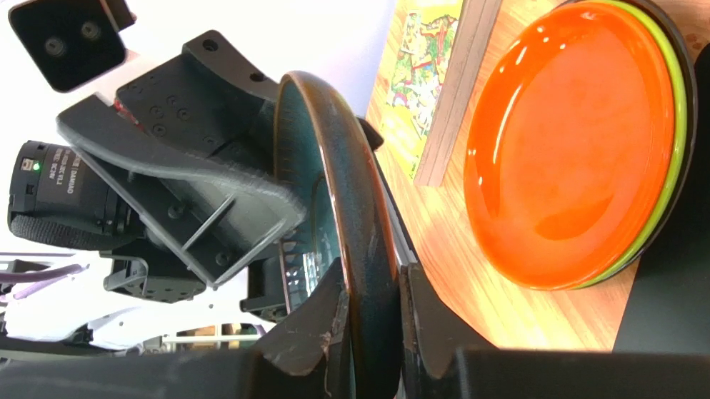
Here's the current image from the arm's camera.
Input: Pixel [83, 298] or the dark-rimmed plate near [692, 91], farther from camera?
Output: pixel [83, 298]
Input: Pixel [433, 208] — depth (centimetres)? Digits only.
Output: 43.4
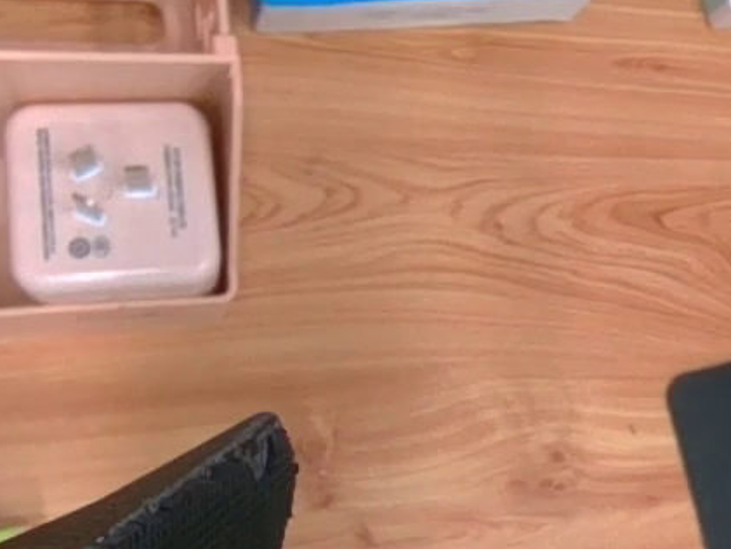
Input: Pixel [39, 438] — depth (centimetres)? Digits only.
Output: 39.5
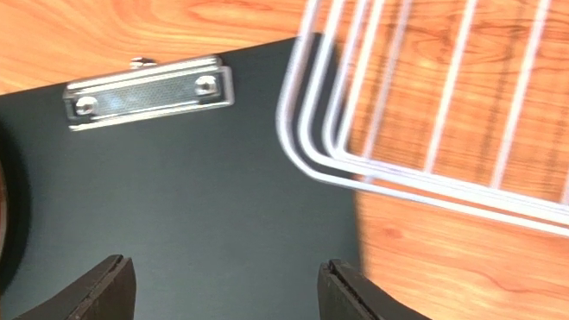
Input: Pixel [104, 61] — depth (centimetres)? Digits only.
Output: 32.4
